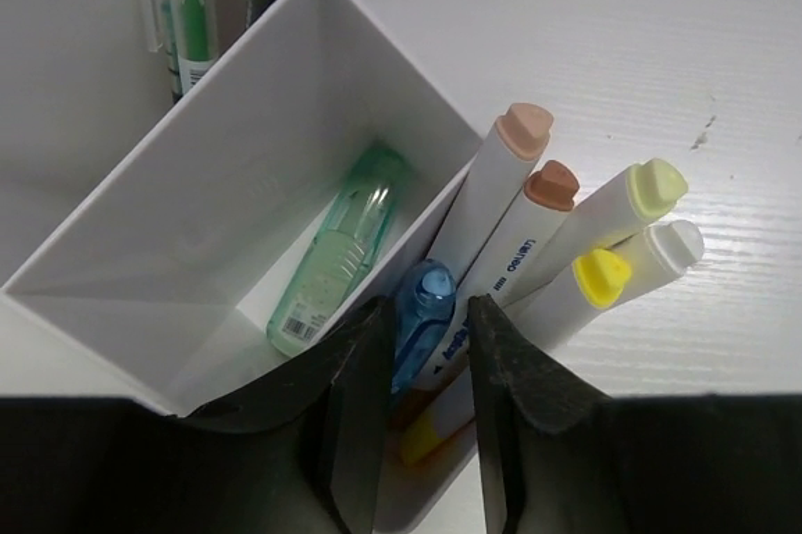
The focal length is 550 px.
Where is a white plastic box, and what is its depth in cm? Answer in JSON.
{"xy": [164, 273], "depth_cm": 15.0}
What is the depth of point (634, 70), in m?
0.229
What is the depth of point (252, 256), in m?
0.198
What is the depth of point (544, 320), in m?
0.130
